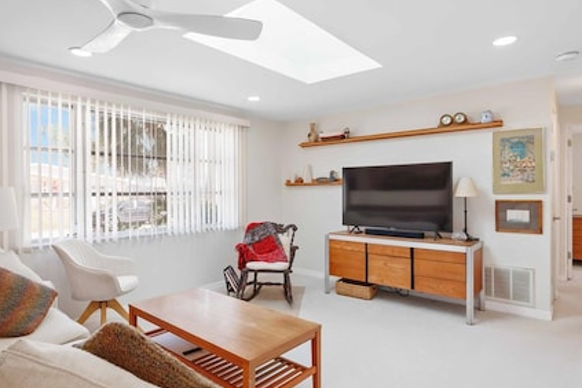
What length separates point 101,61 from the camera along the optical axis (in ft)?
9.56

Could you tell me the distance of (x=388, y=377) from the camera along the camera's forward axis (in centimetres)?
249

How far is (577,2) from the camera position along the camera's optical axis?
2.21 metres

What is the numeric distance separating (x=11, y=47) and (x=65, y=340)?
7.31 feet

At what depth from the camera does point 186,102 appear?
4210 mm

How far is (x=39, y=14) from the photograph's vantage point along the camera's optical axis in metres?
2.08

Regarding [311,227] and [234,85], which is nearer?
[234,85]

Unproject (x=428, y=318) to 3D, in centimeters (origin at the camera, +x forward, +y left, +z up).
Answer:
(367, -132, -121)

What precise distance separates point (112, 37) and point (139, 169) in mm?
2058

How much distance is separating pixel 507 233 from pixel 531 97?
4.51 ft

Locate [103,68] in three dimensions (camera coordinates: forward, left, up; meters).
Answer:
(3.07, 1.70, 1.14)

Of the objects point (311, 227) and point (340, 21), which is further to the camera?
point (311, 227)

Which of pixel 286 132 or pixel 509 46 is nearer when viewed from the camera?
pixel 509 46

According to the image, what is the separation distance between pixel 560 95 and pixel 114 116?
5.01m

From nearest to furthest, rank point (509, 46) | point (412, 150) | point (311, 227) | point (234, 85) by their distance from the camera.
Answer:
1. point (509, 46)
2. point (234, 85)
3. point (412, 150)
4. point (311, 227)

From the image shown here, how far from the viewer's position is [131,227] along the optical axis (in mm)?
3734

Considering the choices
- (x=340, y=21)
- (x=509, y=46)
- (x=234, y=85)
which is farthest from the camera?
(x=234, y=85)

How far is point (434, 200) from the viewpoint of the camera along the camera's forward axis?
4010 millimetres

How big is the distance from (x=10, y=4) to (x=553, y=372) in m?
4.21

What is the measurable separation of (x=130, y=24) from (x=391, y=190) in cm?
333

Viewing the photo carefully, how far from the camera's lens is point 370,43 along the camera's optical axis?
2.72 metres

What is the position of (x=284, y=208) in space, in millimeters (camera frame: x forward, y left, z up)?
(5675, 136, -219)

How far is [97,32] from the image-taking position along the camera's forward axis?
7.79ft
